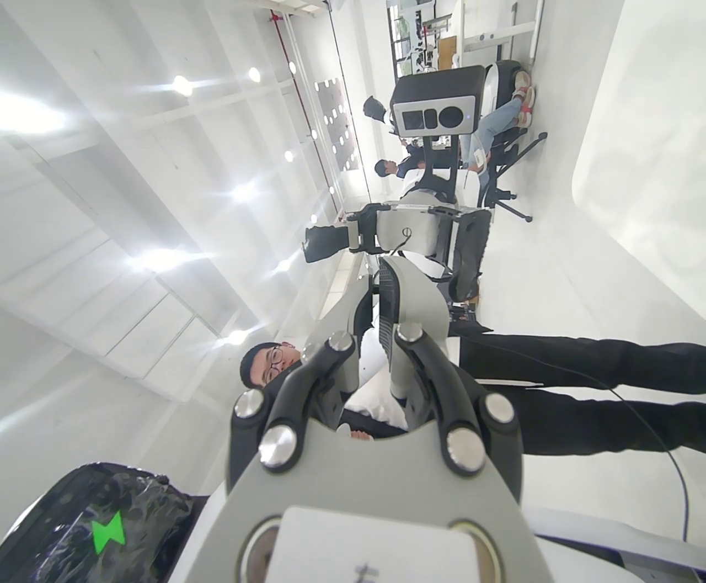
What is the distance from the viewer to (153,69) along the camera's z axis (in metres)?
2.863

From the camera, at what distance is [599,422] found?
71.2cm

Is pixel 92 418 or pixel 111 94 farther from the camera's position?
pixel 111 94

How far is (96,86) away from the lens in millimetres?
2409

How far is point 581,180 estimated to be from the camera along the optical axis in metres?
0.397

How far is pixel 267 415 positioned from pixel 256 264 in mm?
4404

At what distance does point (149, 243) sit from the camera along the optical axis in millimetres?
2845

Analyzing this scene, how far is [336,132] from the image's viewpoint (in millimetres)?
6030

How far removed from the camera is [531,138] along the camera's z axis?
82.85 inches

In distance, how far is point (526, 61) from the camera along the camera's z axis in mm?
2112

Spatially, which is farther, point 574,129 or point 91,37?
point 91,37

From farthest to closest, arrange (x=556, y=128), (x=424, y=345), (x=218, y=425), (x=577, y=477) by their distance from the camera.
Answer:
(x=218, y=425)
(x=556, y=128)
(x=577, y=477)
(x=424, y=345)

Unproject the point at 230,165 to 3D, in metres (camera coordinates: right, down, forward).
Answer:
(-2.171, -1.620, 3.708)

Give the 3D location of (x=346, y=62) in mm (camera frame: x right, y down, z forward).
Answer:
(-605, -4507, 5266)

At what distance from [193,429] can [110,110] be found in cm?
370.3

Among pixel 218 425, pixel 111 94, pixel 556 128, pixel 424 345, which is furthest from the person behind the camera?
pixel 218 425

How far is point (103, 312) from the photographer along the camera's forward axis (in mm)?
2401

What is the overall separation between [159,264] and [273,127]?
124.04 inches

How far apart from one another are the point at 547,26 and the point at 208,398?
5.145 meters

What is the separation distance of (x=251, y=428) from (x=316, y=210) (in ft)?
19.578

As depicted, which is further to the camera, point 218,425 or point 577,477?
point 218,425

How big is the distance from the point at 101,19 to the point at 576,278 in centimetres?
491.9

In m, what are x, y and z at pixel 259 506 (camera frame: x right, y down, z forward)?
(-0.023, 0.047, 0.050)
